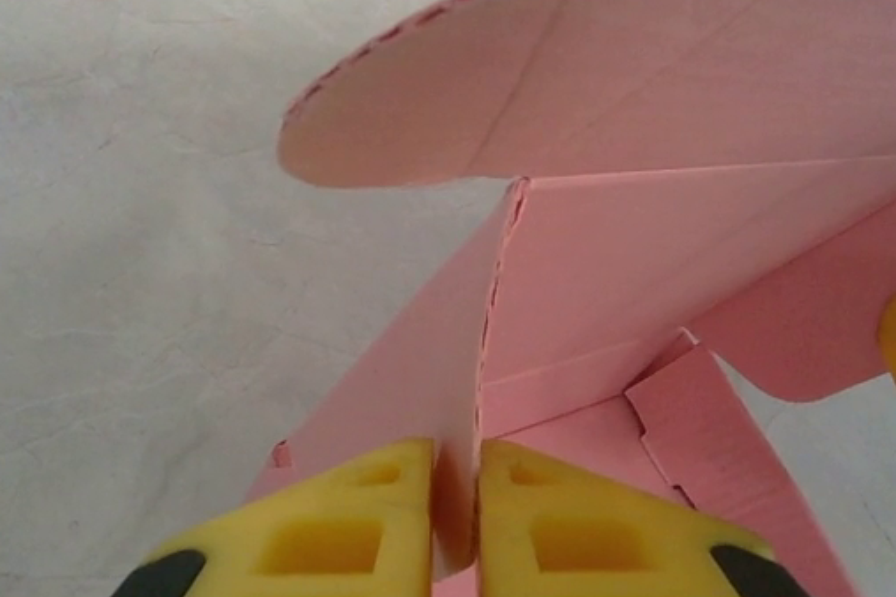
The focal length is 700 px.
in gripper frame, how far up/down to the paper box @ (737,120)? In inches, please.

Up by 1.7 in.

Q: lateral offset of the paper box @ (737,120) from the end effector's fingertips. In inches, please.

Right by 1.4 in.

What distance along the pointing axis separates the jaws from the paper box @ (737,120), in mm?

17 mm.

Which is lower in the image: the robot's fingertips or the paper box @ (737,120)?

The robot's fingertips.

